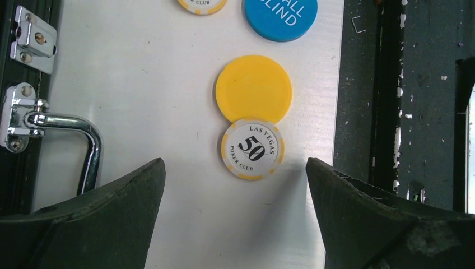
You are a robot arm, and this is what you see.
Is the gripper currently to the right of the blue button at x=281, y=19, so that it must move left? True or false?

False

Which one is closer to the fingertips here, the poker chip at x=252, y=141 or the yellow button at x=252, y=84?

poker chip

How far in the gripper's pointing direction does the blue button at x=281, y=19 lie beyond the fingertips? I need it in m. Digits only.

0.083

